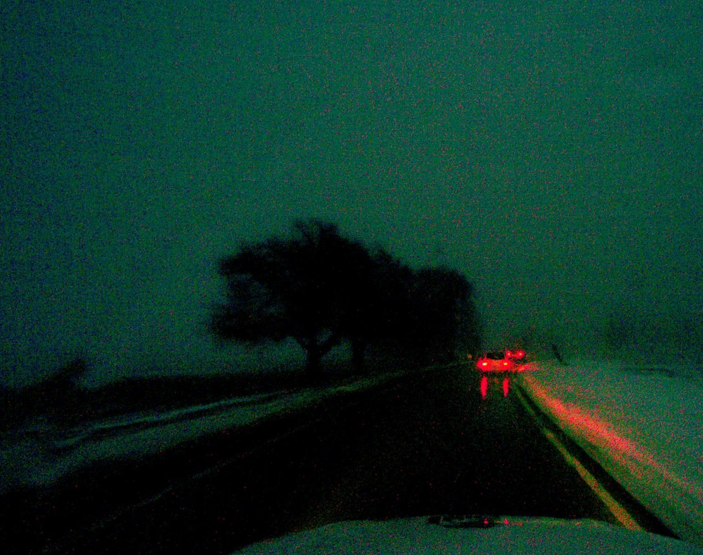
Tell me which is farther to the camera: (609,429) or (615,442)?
(609,429)

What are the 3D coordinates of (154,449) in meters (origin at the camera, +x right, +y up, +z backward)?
(-2.91, -2.65, -7.48)

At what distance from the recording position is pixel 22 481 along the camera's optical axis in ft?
19.1

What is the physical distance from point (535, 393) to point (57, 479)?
41.3 feet

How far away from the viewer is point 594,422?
24.2ft

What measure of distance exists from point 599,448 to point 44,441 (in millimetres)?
10173

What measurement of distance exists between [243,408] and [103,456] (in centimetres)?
603

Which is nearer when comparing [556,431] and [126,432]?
[556,431]

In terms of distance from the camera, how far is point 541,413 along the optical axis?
367 inches

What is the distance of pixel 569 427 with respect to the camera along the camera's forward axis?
25.5 ft

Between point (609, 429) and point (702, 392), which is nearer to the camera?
point (609, 429)

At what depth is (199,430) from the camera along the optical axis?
8.66 metres

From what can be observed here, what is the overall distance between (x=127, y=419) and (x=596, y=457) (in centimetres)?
1246

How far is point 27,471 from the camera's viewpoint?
20.6 feet

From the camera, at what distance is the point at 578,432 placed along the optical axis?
717cm

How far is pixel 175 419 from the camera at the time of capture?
11.8 metres

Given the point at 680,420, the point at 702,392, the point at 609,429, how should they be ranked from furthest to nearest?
the point at 702,392, the point at 680,420, the point at 609,429

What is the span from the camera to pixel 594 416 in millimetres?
7835

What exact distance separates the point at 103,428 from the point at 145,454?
5162 millimetres

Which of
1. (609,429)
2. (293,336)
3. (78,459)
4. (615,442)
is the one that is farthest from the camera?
(293,336)

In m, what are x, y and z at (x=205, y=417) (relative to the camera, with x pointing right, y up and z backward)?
(-3.25, -3.28, -11.25)

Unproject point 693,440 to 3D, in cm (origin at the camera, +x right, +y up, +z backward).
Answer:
(535, -247, -575)

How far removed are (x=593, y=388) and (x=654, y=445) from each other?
10.5 metres
